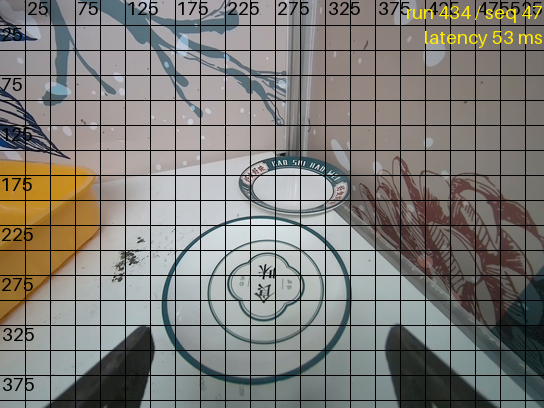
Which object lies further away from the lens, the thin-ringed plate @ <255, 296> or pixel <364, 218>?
pixel <364, 218>
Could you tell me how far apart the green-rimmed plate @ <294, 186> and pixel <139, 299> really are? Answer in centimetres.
26.9
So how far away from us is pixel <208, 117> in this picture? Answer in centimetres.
46.6
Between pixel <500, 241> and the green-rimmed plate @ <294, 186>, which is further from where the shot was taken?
green-rimmed plate @ <294, 186>
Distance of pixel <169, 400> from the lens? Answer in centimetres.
17.3
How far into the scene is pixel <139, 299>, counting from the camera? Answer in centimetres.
23.7
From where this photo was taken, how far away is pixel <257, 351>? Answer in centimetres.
19.9
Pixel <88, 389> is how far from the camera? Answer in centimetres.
6.4
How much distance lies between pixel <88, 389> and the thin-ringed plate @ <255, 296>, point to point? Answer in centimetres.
18.4
